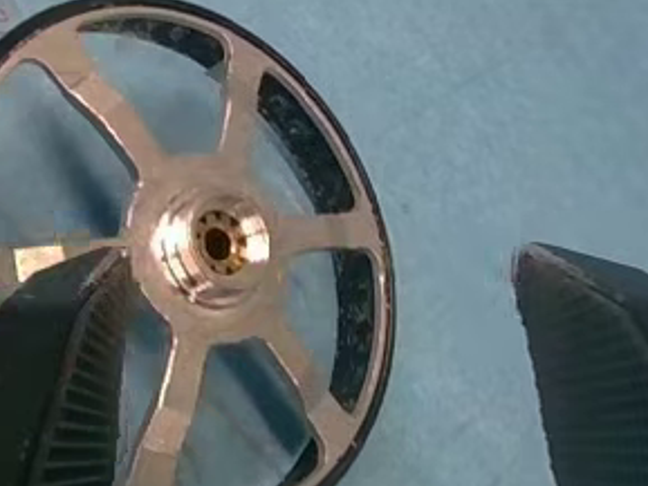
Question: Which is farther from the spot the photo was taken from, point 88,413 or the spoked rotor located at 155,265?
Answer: spoked rotor located at 155,265

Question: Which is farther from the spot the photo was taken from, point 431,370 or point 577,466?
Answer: point 431,370

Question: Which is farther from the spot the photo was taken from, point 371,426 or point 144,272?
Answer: point 371,426

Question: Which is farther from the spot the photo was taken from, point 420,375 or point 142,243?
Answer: point 420,375

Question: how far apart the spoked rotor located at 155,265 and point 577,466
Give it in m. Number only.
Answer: 0.066

